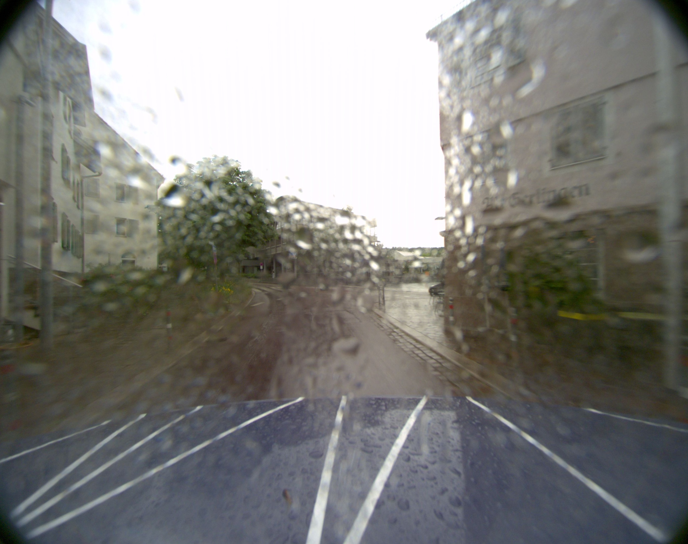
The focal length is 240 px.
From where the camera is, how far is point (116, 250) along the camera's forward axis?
68.9 feet

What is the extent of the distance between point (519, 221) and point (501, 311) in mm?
2166

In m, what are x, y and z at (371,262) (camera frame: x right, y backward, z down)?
(5.28, -48.94, -2.40)

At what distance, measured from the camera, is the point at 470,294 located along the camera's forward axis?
627 cm

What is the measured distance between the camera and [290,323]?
848 centimetres

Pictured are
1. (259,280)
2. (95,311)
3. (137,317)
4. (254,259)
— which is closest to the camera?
(95,311)

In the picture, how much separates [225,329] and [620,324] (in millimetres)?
9182

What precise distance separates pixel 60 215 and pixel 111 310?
17.0 feet

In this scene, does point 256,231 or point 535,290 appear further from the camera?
point 256,231

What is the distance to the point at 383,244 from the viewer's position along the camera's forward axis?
115 ft

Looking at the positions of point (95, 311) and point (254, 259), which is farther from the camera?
point (254, 259)

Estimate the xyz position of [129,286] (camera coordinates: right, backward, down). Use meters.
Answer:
(-7.92, -8.86, 0.43)

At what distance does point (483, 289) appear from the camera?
567 cm

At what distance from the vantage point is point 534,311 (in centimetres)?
459

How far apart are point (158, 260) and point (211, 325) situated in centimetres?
2043

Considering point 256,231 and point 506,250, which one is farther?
point 256,231

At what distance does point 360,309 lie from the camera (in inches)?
467

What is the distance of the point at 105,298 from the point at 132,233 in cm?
1889

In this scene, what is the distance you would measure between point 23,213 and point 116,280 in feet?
9.08

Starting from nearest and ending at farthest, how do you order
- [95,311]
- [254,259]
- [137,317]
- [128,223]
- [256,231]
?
[95,311] < [137,317] < [256,231] < [128,223] < [254,259]

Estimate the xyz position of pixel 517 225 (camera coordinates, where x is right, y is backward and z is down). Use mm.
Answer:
(4041, -5672, -1152)

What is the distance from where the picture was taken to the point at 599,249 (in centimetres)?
495

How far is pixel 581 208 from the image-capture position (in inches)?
197
